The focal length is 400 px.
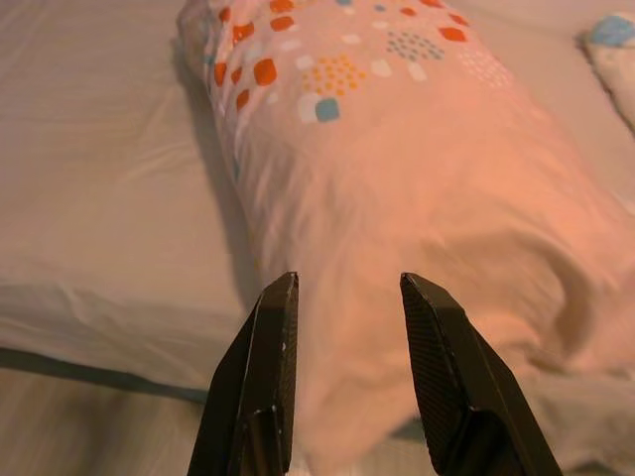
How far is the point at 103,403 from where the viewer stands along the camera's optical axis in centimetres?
79.8

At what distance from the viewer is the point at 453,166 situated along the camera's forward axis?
325 mm

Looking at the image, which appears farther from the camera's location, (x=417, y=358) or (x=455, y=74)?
(x=455, y=74)

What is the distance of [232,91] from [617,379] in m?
0.452

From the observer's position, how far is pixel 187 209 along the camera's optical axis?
1.598ft

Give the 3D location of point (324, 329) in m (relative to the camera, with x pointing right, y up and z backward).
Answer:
(0.008, -0.067, -0.280)

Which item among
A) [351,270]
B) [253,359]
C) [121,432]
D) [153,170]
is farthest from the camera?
[121,432]

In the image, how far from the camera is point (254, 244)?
345 millimetres

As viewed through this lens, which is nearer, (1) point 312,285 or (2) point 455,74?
(1) point 312,285

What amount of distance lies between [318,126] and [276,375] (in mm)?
290

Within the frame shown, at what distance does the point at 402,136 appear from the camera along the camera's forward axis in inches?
13.18

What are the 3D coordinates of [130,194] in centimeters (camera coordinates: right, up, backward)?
(-22.6, 4.8, -49.8)

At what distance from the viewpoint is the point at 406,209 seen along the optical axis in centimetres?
30.1

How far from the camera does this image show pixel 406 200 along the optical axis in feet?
0.999

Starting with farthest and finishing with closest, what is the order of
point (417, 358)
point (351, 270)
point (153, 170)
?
point (153, 170) → point (351, 270) → point (417, 358)

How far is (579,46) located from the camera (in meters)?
0.943

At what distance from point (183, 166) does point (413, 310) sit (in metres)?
0.479

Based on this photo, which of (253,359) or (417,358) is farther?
(417,358)

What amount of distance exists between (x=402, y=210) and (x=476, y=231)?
0.186 ft

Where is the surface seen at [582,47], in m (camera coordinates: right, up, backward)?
(0.627, 0.433, -0.926)

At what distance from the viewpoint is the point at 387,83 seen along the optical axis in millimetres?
364

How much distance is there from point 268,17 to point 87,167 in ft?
0.976
